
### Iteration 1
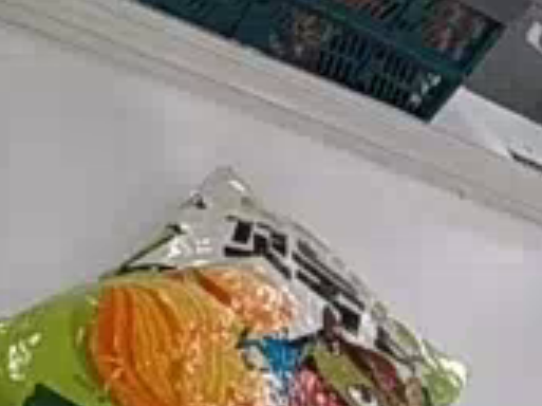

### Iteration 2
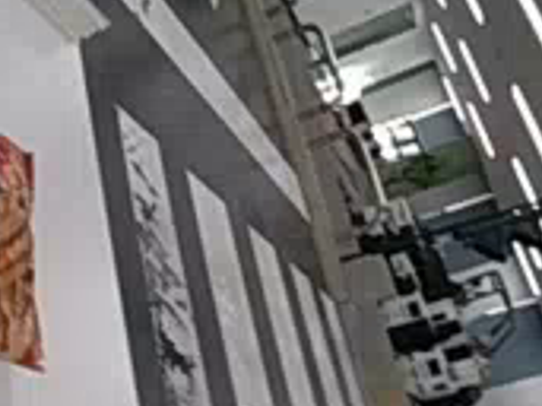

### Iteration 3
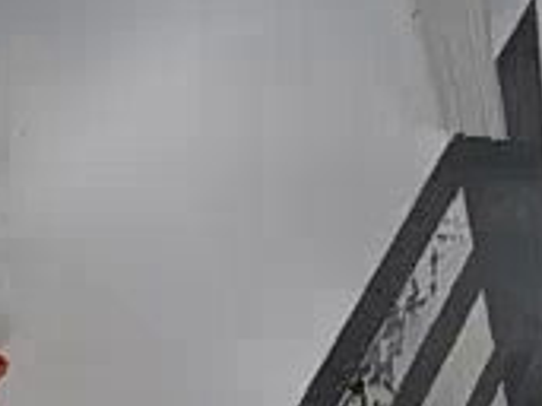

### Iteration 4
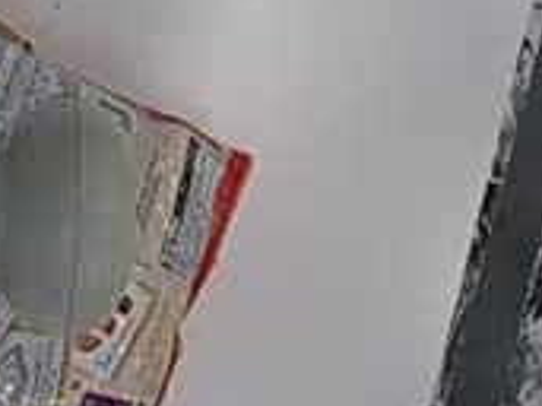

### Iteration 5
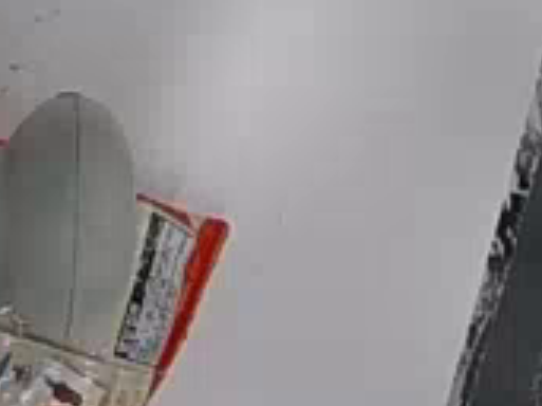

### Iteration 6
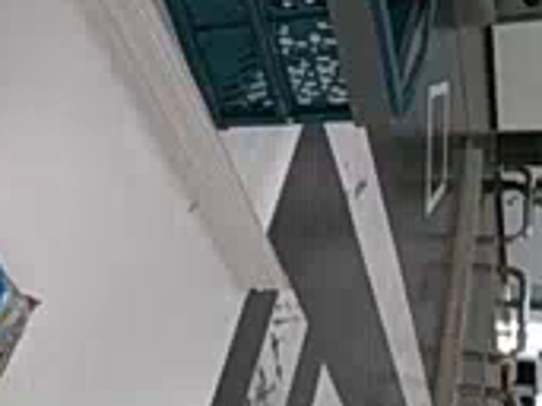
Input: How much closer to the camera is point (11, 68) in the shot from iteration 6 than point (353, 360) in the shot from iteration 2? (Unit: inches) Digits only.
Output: 236.6
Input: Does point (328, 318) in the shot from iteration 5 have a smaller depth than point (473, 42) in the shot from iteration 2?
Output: Yes
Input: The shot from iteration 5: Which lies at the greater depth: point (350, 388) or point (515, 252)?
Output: point (515, 252)
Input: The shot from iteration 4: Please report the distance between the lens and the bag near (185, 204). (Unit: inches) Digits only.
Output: 11.7
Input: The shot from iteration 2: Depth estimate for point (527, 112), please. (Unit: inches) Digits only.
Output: 350.7
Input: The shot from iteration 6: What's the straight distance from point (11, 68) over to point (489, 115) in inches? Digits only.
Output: 419.5
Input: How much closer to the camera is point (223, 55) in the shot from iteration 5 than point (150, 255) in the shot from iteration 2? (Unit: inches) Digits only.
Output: 92.2
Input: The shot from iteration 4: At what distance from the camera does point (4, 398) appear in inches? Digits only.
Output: 9.4
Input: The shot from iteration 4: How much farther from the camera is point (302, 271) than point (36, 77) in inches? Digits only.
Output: 6.7
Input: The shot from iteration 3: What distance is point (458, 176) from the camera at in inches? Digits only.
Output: 107.1
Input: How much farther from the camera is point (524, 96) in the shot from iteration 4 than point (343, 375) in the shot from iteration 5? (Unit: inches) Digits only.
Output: 72.4
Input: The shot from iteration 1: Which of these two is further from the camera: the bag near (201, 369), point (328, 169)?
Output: point (328, 169)
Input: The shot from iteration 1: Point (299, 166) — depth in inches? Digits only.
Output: 19.8
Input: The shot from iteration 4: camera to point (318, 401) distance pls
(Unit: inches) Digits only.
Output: 17.4
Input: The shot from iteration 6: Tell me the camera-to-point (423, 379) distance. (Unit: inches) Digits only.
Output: 236.3
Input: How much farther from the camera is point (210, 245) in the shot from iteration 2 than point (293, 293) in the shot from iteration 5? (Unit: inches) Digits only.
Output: 122.6
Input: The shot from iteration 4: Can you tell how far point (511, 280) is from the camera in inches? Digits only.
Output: 89.0
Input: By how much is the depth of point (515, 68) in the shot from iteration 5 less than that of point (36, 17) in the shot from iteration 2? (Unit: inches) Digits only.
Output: 4.5
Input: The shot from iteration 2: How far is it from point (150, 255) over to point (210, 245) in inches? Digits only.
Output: 32.7
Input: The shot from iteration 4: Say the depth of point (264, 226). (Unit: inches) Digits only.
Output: 15.9
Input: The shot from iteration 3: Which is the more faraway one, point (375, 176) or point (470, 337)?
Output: point (470, 337)
